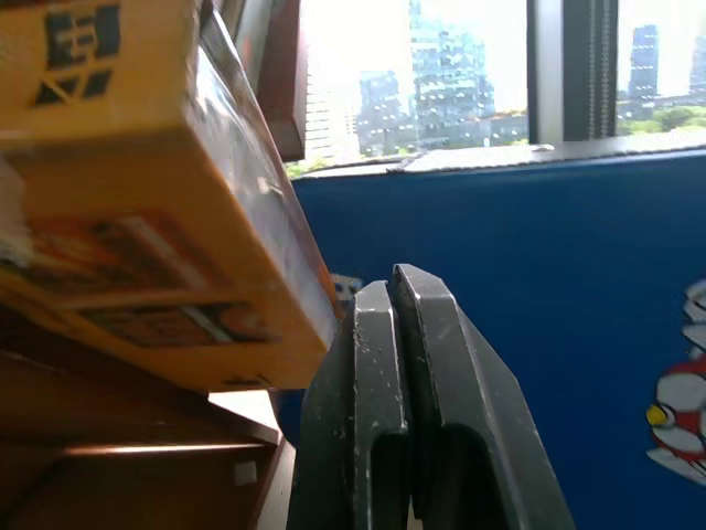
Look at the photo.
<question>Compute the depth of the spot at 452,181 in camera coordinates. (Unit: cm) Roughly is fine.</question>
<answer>I'd estimate 21 centimeters.</answer>
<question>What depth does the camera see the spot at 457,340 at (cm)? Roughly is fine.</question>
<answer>Estimated at 7 centimeters.</answer>
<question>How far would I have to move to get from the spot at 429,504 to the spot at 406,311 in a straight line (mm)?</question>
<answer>Somewhere around 31 millimeters.</answer>
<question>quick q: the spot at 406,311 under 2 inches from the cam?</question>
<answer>No</answer>
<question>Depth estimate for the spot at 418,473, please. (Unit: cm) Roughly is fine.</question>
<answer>Roughly 6 centimeters.</answer>
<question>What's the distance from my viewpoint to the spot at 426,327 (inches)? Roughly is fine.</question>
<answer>The depth is 3 inches.</answer>
